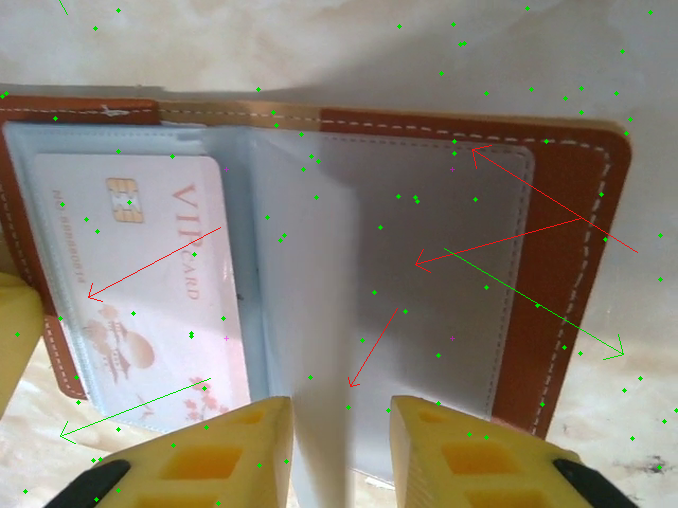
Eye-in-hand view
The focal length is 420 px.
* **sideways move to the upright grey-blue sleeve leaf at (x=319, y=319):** left by 6 mm
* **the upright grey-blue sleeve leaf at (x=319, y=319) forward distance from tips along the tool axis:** 27 mm
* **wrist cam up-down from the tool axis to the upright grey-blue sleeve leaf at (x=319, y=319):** up by 8 mm
